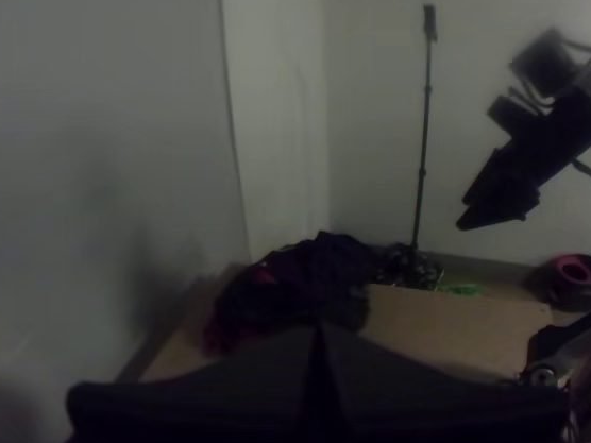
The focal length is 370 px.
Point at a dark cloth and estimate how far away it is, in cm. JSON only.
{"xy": [301, 289], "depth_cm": 62.2}
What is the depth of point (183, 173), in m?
0.840
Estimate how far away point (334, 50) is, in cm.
166.8
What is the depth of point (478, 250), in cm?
203.0
